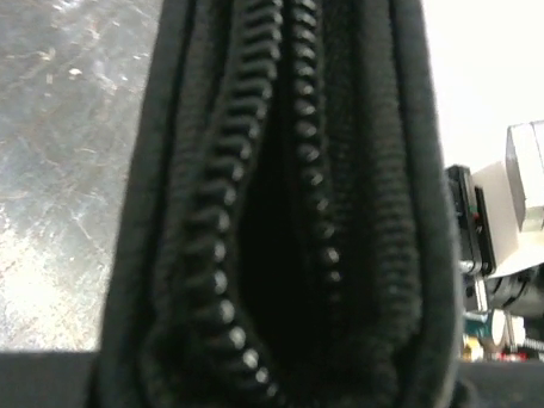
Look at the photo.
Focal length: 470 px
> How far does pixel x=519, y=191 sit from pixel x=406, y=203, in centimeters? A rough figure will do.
17 centimeters
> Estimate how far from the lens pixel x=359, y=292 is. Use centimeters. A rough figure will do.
6 centimeters
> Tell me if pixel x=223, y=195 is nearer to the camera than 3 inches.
yes
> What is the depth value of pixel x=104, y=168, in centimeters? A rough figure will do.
42 centimeters
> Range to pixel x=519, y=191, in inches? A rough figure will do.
8 inches
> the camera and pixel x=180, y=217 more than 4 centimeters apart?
yes
